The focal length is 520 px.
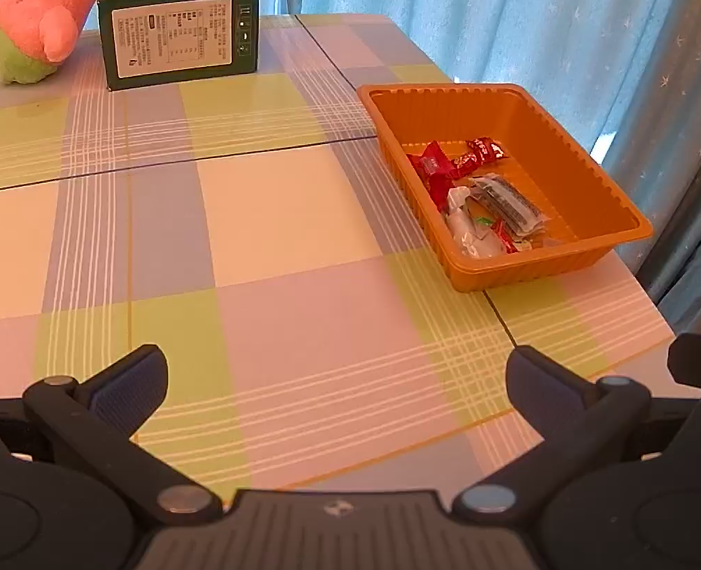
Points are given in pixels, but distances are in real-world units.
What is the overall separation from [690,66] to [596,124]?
31.9cm

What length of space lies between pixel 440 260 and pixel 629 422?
371 mm

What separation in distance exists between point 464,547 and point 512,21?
3.553 feet

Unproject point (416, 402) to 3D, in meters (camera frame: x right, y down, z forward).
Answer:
(0.047, 0.084, 0.364)

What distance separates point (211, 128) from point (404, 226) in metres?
0.249

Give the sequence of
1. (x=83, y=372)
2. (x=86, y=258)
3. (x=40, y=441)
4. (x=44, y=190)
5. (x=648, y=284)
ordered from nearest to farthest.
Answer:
1. (x=40, y=441)
2. (x=83, y=372)
3. (x=86, y=258)
4. (x=44, y=190)
5. (x=648, y=284)

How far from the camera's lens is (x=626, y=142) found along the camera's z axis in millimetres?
1165

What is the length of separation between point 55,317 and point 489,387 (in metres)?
0.340

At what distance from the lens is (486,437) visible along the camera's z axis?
1.146 ft

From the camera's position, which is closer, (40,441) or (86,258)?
(40,441)

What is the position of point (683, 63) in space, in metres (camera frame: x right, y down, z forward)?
(0.809, -0.504, 0.980)

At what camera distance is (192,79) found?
61.9 centimetres

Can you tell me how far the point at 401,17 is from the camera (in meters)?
0.901

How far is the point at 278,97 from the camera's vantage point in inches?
24.08

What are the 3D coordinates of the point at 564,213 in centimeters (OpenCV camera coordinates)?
(22.7, -7.1, 51.3)

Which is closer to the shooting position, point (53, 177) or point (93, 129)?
point (53, 177)

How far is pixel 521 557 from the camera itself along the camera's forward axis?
0.052 m

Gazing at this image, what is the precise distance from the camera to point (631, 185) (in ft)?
4.164

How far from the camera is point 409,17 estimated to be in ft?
2.991

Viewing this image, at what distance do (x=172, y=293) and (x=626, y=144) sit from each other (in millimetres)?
1205

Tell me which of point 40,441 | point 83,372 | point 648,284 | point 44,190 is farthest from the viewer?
point 648,284

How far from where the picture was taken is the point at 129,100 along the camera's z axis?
572 mm

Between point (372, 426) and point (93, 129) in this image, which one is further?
point (93, 129)
